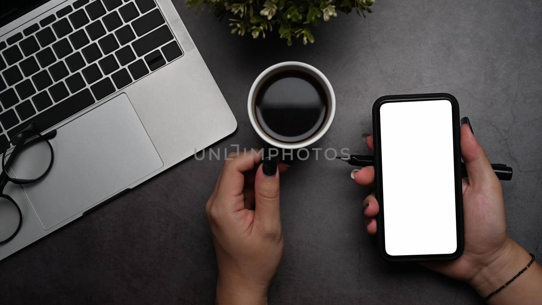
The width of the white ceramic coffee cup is 0.074 metres.
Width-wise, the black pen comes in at 0.014 metres.
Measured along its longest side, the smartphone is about 0.154 metres.
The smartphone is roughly 0.079 metres across.
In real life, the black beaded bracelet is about 0.064 metres long.
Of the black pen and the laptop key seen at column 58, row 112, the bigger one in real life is the black pen.
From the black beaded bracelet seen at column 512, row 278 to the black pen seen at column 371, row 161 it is 0.183 metres.
